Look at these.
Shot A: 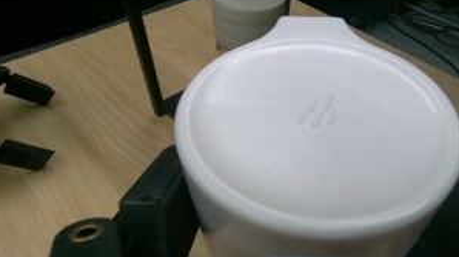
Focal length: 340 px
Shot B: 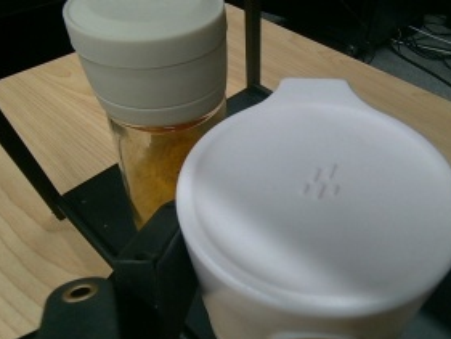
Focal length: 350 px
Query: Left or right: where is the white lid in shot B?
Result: right
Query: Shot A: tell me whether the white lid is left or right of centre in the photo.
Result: right
